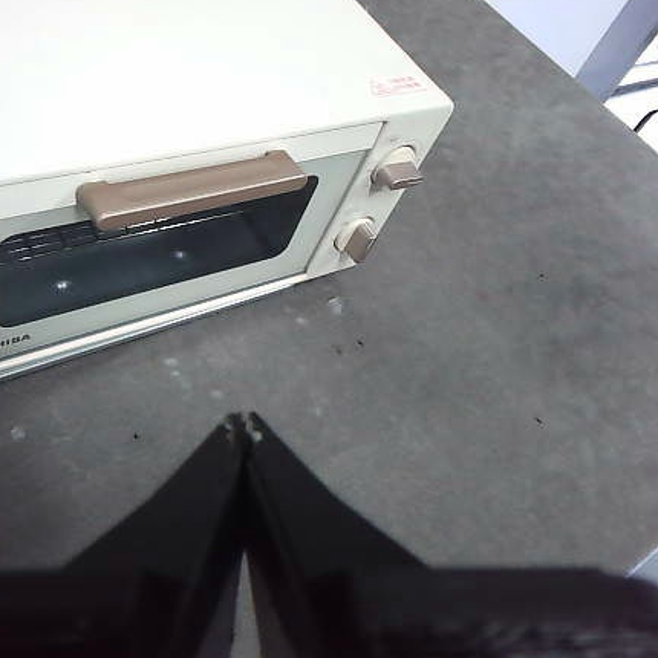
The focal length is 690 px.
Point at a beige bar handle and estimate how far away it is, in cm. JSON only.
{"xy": [120, 204], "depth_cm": 36.3}
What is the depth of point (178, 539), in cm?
8.4
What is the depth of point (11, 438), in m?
0.472
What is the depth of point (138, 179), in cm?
37.7
